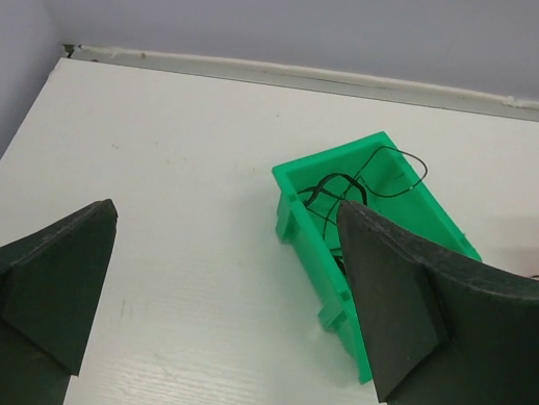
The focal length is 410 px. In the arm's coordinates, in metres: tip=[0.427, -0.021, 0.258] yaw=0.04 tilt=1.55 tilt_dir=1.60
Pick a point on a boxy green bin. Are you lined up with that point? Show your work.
Boxy green bin: at (416, 210)
Going straight down, the gripper lands at: (224, 360)
Offset right in the picture ≈ 0.167 m
Offset up in the picture ≈ 0.106 m
Picture right, in the arm's axes = (cos(yaw), sin(yaw)) = (cos(0.04), sin(0.04)) = (0.999, 0.040)
Picture up, in the arm's axes = (-sin(yaw), cos(yaw)) = (-0.040, 0.999)
Move = offset right × picture right + offset up × picture up = 0.167 × (0.999, 0.040) + 0.106 × (-0.040, 0.999) = (0.163, 0.113) m
New position = tip + move = (0.427, -0.021) + (0.163, 0.113) = (0.590, 0.092) m
Distance to move = √(0.163² + 0.113²) = 0.198 m
Lined up (within 0.02 m)? 0.198 ≥ 0.02, so no
